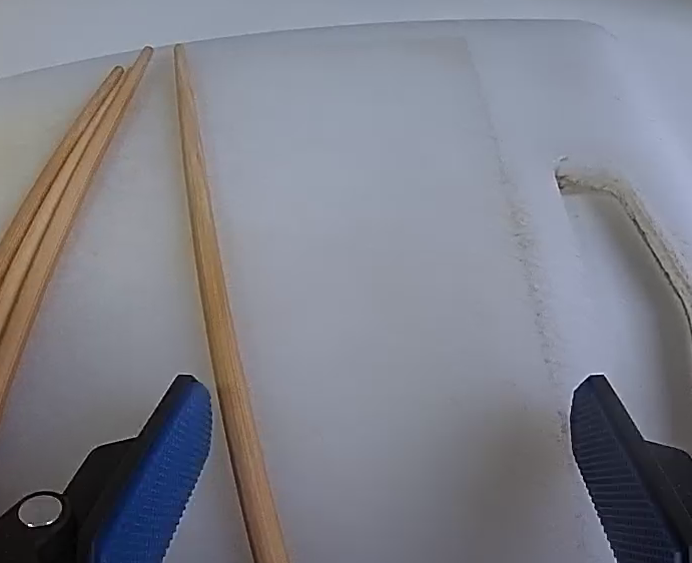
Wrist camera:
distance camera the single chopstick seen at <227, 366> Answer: 14 cm.
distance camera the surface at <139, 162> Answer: 19 cm.
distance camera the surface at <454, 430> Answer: 13 cm.
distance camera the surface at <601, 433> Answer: 10 cm.
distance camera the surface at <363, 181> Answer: 17 cm.
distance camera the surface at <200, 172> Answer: 18 cm.
